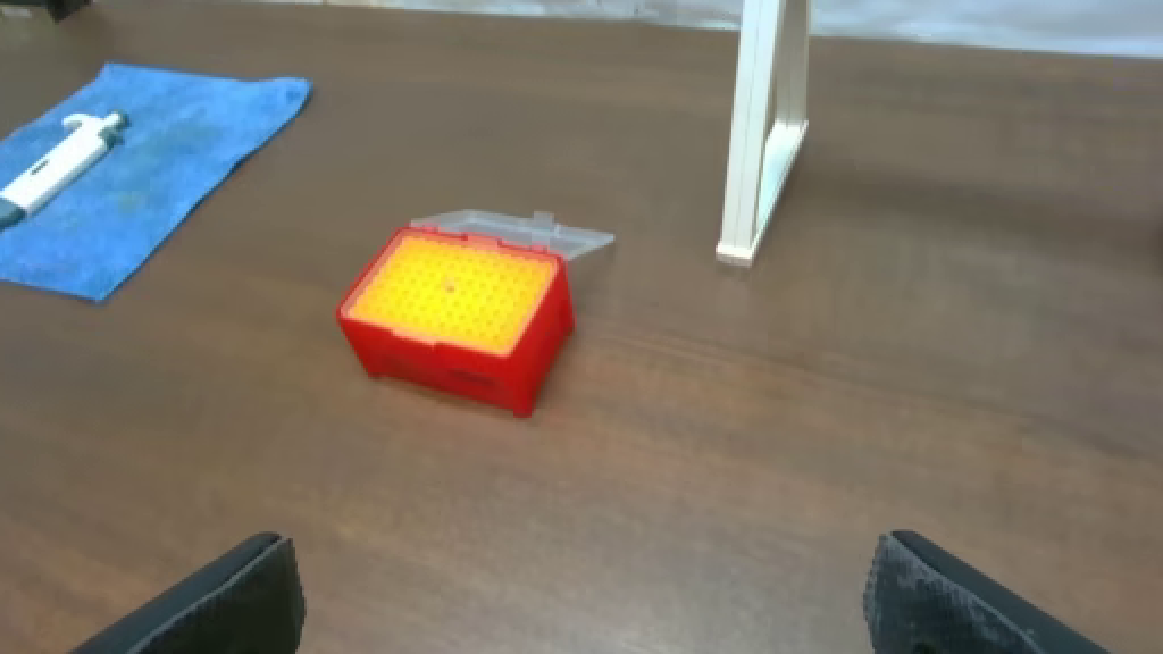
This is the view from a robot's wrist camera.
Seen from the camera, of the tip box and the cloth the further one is the cloth.
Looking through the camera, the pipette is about 700 mm away.
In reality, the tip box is 135 mm wide.
